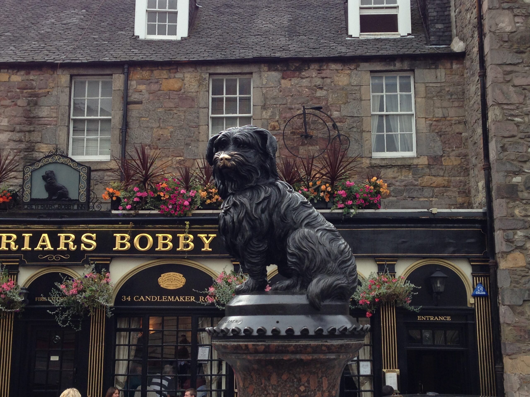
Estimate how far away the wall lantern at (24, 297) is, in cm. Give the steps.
Opposite edges: (24, 286), (24, 305)
Physical size ≈ 33.8 cm
Size in pixels = 305 - 286 = 19 px
Focal length ≈ 640 px
Depth = focal length * physical size / size in pixels = 640 * 33.8 / 19 = 1138.5 cm
